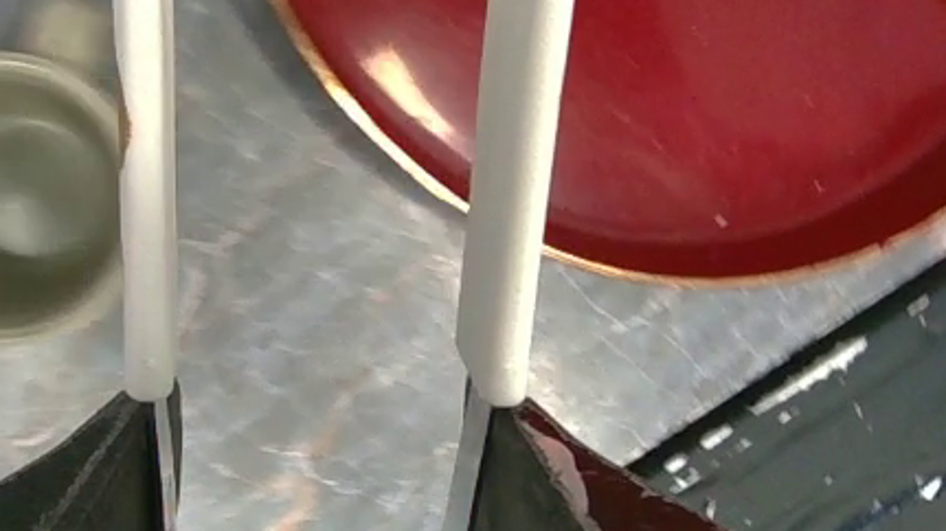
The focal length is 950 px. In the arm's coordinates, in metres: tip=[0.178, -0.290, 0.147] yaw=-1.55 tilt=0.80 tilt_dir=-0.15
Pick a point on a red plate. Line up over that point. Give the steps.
Red plate: at (800, 102)
Where the gripper would land: (245, 295)
Gap right in the picture ~ 0.175 m
Gap up in the picture ~ 0.057 m
Picture right, in the arm's axes = (cos(yaw), sin(yaw)) = (cos(-1.55), sin(-1.55)) = (0.021, -1.000)
Picture up, in the arm's axes = (-sin(yaw), cos(yaw)) = (1.000, 0.021)
Move = gap right * picture right + gap up * picture up = 0.175 * (0.021, -1.000) + 0.057 * (1.000, 0.021) = (0.061, -0.174) m
New position = tip + move = (0.178, -0.290) + (0.061, -0.174) = (0.239, -0.464) m
Length of the move = sqrt(0.061**2 + (-0.174)**2) = 0.184 m
Already lined up (within 0.02 m)? 0.184 >= 0.02, so no
